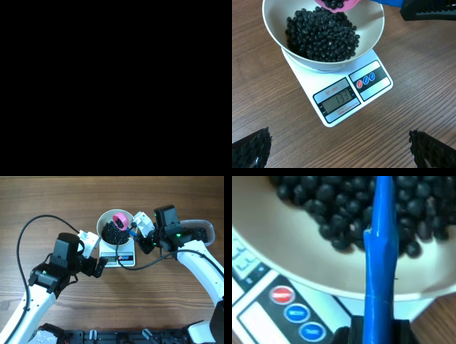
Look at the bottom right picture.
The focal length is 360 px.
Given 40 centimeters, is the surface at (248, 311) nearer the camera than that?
Yes

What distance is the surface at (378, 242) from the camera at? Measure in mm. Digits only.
91

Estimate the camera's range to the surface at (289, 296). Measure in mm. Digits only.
223

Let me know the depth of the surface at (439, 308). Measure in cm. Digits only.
23

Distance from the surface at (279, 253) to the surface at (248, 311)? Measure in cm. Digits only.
9

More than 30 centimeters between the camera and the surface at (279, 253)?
No

